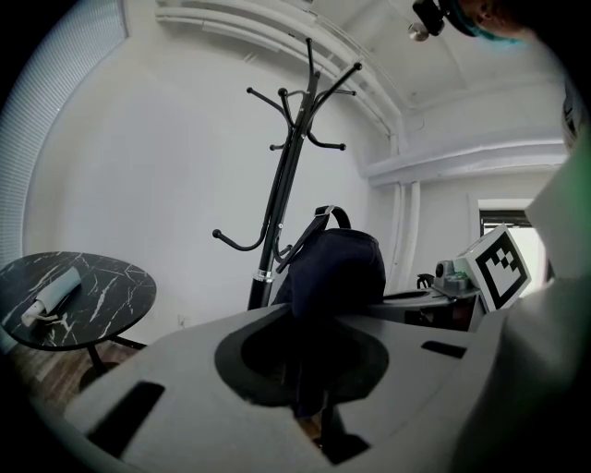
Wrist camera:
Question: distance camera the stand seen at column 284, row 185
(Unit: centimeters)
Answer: 31.8 centimeters.

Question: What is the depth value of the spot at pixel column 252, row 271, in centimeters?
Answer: That's 92.1 centimeters.

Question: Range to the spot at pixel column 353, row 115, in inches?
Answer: Close to 55.2 inches.

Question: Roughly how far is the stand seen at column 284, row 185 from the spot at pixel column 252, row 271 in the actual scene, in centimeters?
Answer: About 75.7 centimeters, straight-line.

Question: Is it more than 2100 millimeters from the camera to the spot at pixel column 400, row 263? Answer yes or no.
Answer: no

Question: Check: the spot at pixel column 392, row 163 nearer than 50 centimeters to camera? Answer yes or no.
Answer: no

